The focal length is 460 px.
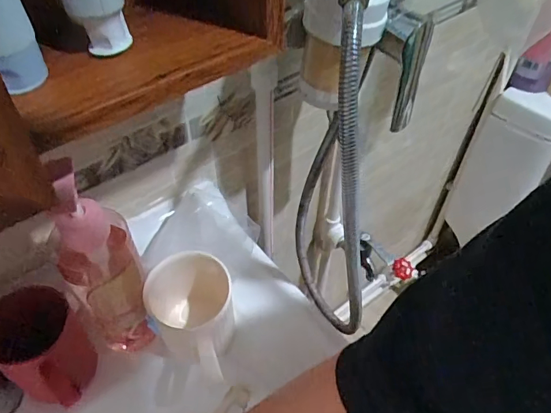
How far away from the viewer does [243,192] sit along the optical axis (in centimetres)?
59.5

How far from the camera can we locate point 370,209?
3.271 feet

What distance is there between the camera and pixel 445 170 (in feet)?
3.579

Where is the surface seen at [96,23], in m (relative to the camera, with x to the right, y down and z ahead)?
(-0.113, -0.116, 0.288)

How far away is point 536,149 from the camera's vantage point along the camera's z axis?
2.935ft

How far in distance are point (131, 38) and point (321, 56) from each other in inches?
5.92

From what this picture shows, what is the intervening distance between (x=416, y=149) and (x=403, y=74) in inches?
19.99

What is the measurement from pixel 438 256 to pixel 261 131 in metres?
0.958

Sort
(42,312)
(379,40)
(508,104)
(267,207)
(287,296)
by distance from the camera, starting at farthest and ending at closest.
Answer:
(508,104), (267,207), (287,296), (42,312), (379,40)

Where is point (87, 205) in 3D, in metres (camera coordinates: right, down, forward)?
(-0.150, -0.001, 0.365)

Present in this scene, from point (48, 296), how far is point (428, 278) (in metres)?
0.332

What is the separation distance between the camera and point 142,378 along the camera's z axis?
0.499 m

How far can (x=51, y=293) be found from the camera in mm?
417

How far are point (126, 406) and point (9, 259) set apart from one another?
7.93 inches

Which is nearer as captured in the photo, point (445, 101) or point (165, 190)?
point (165, 190)

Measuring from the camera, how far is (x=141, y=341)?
0.478 metres

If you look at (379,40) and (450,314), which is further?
(379,40)

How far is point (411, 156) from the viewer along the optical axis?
917 mm

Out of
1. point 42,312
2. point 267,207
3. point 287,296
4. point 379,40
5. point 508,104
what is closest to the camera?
point 379,40

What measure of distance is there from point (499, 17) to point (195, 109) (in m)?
0.324

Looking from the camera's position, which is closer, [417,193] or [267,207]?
[267,207]

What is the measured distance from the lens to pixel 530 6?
485 mm

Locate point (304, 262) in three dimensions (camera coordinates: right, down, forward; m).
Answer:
(0.043, 0.083, 0.680)
